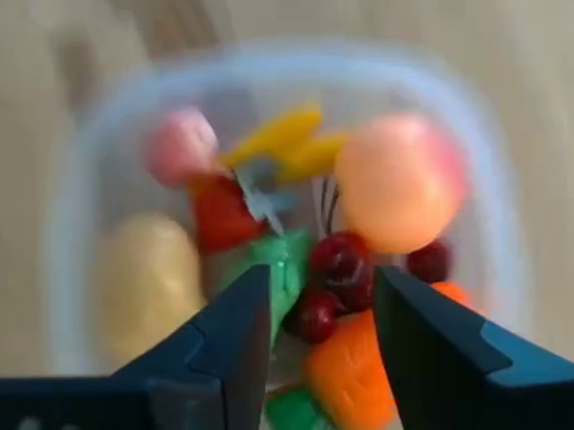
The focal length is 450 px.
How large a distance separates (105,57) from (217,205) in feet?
0.308

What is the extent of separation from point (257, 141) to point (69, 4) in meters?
0.113

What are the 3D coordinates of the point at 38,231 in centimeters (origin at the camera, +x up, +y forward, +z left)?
(-0.7, 19.9, 11.1)

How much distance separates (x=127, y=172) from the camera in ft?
0.659

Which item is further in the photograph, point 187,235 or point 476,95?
point 476,95

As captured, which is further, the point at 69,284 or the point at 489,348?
the point at 69,284

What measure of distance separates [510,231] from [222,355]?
0.180m

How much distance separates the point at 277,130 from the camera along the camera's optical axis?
185mm

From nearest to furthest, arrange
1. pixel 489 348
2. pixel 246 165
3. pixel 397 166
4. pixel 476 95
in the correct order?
1. pixel 489 348
2. pixel 397 166
3. pixel 246 165
4. pixel 476 95

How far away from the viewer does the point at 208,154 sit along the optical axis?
0.173 meters

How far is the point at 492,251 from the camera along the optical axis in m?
0.204

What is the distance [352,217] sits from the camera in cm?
17.0

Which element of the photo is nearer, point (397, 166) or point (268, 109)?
point (397, 166)

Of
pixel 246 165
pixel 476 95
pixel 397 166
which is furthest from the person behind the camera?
pixel 476 95

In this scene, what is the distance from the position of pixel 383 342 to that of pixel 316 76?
0.140 metres

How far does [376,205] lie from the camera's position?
0.163 meters

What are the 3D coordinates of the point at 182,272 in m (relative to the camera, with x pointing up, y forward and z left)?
(-0.021, 0.164, 0.038)

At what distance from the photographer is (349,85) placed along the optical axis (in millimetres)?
206

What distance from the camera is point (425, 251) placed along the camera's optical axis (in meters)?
0.184

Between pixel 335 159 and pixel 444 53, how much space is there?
3.28 inches

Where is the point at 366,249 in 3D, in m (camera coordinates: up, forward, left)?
(-0.013, 0.175, -0.030)

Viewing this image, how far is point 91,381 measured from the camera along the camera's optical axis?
36 millimetres

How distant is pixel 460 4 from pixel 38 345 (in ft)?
0.812
